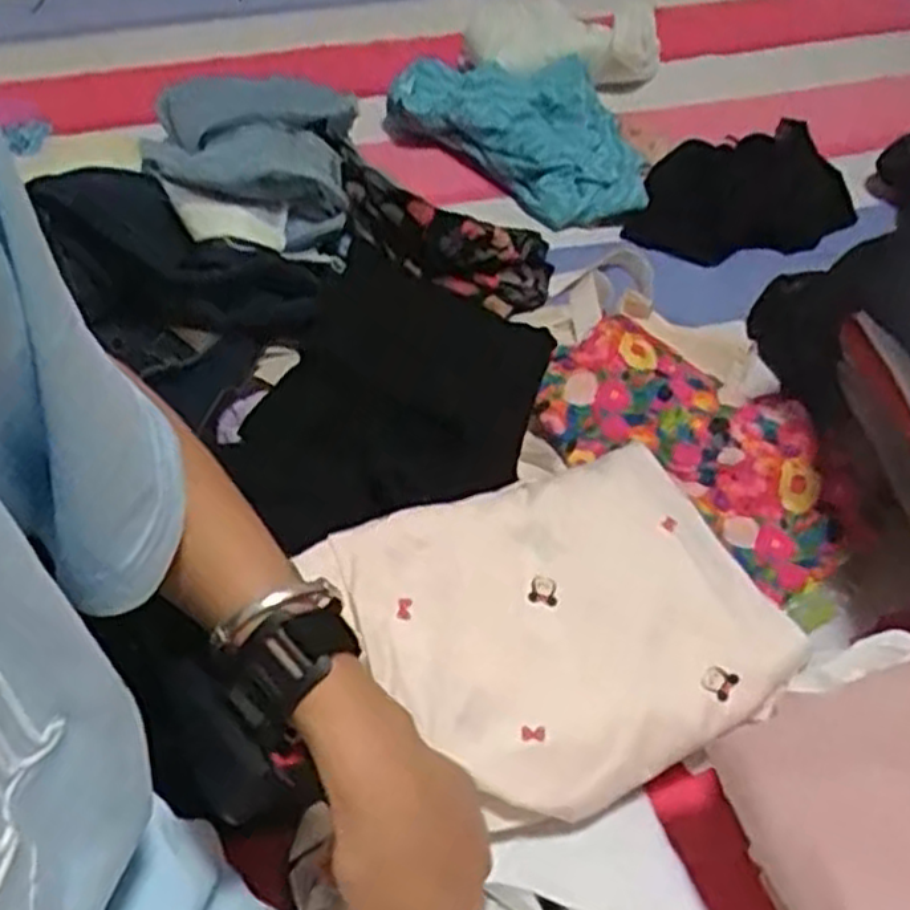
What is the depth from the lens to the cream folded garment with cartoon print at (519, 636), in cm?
57.1
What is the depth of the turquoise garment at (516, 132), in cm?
90.3
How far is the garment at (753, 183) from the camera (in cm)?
85.2
